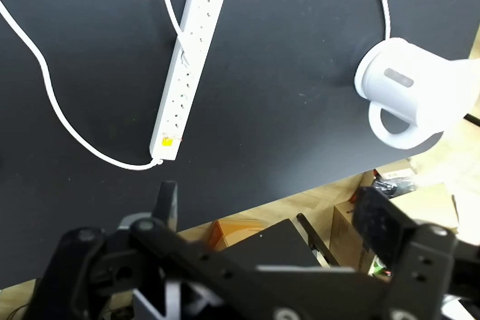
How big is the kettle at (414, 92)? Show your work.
Actual span ≈ 21.9 cm
Opposite edges: (400, 148), (425, 50)
Apparent span = √((425 − 400)² + (148 − 50)²) = 101 px
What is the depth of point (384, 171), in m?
2.10
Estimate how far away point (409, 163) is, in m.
2.12
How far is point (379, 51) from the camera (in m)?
0.70
